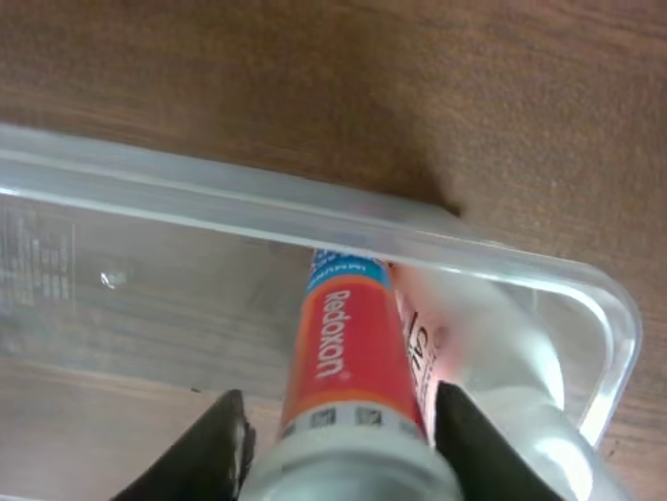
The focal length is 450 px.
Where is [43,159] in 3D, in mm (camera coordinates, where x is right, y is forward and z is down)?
(-119, 180, -37)

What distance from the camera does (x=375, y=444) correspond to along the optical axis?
69 mm

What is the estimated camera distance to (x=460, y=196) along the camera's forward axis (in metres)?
0.194

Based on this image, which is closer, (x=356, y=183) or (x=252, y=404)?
(x=356, y=183)

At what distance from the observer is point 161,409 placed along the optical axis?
0.227m

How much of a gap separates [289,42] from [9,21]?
107 millimetres

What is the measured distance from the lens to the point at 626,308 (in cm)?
21.3

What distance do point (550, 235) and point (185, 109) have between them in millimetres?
165

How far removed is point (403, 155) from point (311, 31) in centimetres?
6.0

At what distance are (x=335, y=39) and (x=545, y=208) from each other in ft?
0.370

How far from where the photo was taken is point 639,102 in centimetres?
18.3

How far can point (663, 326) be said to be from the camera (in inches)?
8.55

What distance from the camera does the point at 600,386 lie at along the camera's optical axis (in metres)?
0.227

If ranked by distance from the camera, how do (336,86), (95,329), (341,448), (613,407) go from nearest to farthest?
(341,448), (336,86), (95,329), (613,407)

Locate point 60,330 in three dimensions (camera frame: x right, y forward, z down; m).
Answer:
(-0.130, 0.210, 0.038)

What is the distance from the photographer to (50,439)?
0.231 m

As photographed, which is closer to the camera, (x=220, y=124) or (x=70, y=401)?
(x=220, y=124)

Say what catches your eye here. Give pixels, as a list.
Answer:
- white bottle (502, 347)
- orange Redoxon tube (348, 354)
